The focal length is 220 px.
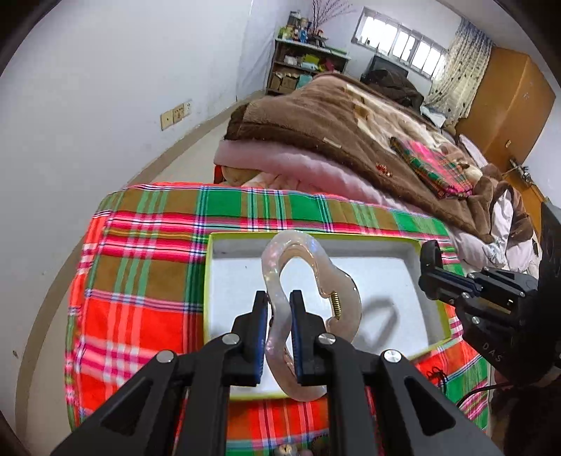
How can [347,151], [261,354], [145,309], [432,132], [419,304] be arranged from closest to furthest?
[261,354] → [145,309] → [419,304] → [347,151] → [432,132]

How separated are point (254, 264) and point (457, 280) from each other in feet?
0.665

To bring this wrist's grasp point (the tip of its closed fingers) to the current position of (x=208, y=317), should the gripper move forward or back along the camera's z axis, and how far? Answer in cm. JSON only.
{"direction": "forward", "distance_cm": 4.4}

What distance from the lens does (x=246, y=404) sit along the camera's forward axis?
0.148 metres

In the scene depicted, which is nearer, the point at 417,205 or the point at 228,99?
the point at 417,205

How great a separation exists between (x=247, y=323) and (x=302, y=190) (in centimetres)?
38.8

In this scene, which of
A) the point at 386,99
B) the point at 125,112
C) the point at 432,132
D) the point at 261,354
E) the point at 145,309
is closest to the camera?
the point at 261,354

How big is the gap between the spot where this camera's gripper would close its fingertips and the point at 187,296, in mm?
112

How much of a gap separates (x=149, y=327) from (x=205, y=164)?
108.1cm

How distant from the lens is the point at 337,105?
1.892ft

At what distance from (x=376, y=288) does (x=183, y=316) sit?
0.220 meters

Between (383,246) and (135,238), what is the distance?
0.311m

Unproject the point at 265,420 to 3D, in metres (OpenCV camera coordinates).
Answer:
(-0.010, 0.158, 0.142)

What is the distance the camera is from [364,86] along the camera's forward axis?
1.218 m

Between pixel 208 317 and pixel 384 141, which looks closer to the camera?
pixel 208 317

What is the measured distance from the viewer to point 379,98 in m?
1.220

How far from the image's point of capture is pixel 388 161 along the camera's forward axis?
20.56 inches

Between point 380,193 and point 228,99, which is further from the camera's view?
point 228,99

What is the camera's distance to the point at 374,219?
1.024 feet

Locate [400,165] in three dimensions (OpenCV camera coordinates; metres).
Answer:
(0.364, -0.222, 0.532)

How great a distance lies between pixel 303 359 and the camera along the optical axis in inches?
2.69

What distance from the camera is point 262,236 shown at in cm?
22.0

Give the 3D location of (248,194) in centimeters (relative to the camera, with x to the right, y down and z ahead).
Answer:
(-3.8, -6.2, 28.2)

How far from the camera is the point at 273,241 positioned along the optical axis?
121 millimetres

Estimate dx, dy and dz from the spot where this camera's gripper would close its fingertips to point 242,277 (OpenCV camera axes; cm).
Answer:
(-3.6, 0.3, 8.9)

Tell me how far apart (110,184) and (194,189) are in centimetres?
73.3

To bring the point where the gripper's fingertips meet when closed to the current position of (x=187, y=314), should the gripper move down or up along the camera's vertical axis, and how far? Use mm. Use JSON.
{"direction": "down", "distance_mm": 35}
